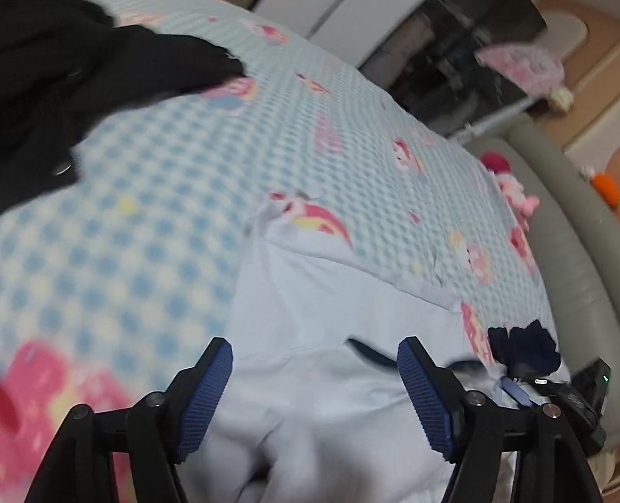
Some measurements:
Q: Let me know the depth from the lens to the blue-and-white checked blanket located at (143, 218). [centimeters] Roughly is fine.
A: approx. 18 cm
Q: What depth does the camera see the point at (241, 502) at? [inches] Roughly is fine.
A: approx. 5 in
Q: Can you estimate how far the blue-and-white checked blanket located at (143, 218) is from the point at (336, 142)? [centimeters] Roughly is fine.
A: approx. 40 cm
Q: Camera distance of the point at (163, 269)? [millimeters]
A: approx. 172 mm
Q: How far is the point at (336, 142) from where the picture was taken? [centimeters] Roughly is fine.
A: approx. 50 cm
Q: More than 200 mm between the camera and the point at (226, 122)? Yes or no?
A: yes
